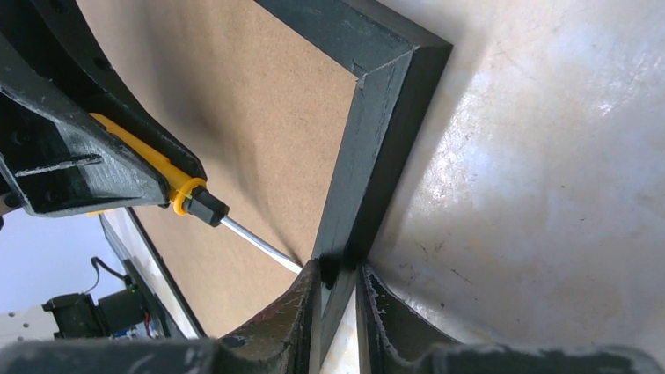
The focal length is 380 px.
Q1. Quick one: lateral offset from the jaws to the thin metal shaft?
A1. My estimate is 3.5 cm to the left.

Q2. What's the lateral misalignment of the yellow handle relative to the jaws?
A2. 7.3 cm to the left, approximately.

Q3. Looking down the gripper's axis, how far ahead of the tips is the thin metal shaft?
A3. Roughly 2.6 cm ahead of the tips.

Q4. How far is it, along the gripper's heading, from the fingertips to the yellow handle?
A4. Roughly 4.2 cm ahead of the tips.

